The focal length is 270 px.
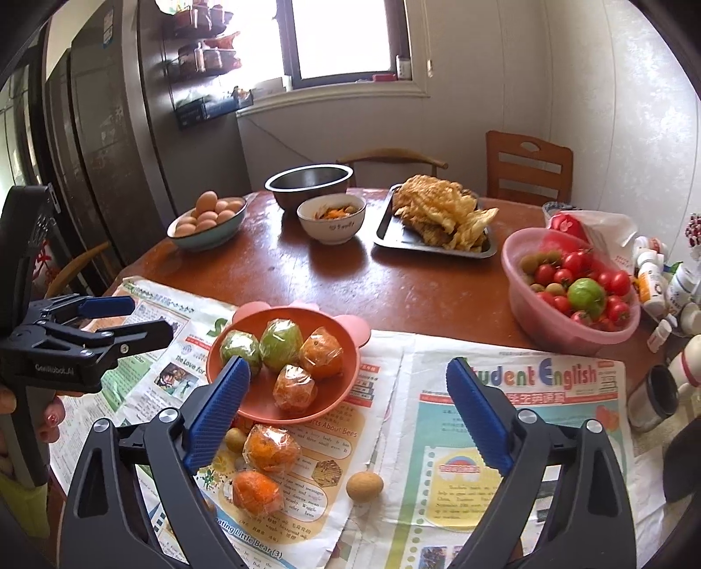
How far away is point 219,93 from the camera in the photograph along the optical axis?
2.277ft

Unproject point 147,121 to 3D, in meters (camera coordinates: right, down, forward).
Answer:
(-0.645, -0.544, 0.557)

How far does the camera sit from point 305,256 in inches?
16.45

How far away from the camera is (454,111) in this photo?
35.72 inches

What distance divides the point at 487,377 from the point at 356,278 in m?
0.213

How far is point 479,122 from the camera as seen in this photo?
910 mm

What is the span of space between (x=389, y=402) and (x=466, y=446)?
0.080 m

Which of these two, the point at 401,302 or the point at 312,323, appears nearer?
the point at 312,323

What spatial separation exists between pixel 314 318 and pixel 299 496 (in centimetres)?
17.8

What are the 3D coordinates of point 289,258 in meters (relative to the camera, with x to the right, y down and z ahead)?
(-0.091, -0.049, 0.419)

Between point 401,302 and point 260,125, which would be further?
point 260,125

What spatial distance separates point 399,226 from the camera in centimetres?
46.7

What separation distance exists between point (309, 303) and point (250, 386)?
130mm

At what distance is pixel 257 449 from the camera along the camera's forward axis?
0.166 metres

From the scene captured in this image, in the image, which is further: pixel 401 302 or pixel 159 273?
pixel 159 273

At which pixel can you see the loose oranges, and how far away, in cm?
[272, 449], 16.6 cm

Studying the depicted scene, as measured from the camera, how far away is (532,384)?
203 millimetres

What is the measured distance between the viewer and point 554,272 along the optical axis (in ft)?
0.893
